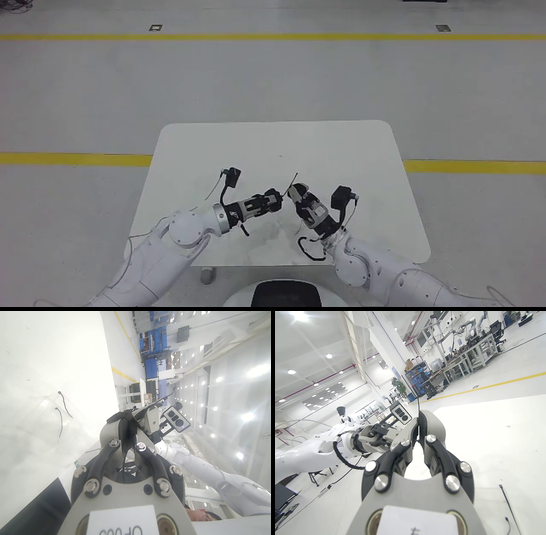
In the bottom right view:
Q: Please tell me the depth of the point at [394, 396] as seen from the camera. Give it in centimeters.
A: about 629.0 centimeters
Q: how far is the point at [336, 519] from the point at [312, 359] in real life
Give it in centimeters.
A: about 638.9 centimeters
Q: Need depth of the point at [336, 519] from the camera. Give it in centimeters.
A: about 142.8 centimeters
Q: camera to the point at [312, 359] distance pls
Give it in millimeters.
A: about 4446 millimeters
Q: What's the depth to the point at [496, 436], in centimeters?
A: about 31.5 centimeters
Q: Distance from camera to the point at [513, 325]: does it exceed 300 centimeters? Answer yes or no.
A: yes
